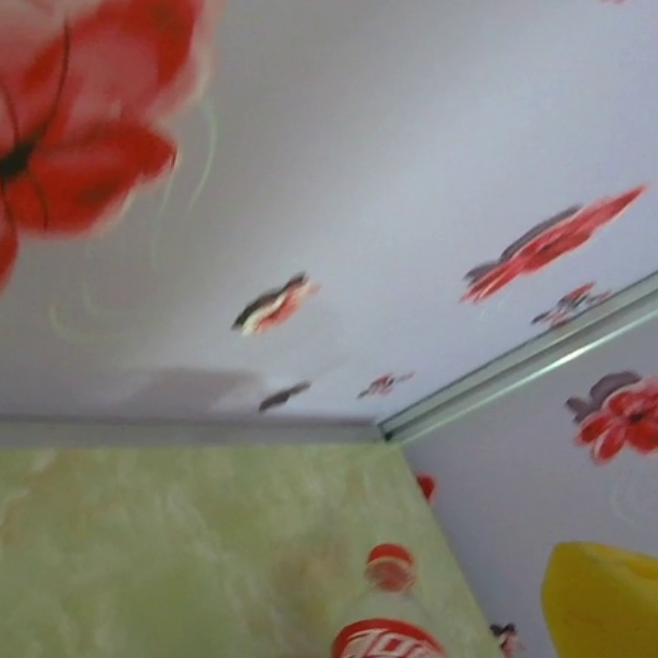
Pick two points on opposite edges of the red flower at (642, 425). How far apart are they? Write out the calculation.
Actual span: about 7.0 cm
Endpoints: (631, 385), (651, 454)
Span in the image = sqrt((651 - 631)^2 + (454 - 385)^2) = 72 px
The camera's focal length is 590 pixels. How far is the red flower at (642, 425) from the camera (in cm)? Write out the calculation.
Depth = focal length * actual span / span in the image = 590 * 7.0 / 72 = 57.4 cm
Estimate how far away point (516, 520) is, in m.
0.63
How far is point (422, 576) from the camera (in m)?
0.51
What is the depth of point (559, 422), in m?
0.62
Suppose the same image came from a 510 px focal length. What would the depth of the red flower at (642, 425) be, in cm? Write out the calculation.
Depth = focal length * actual span / span in the image = 510 * 7.0 / 72 = 49.6 cm
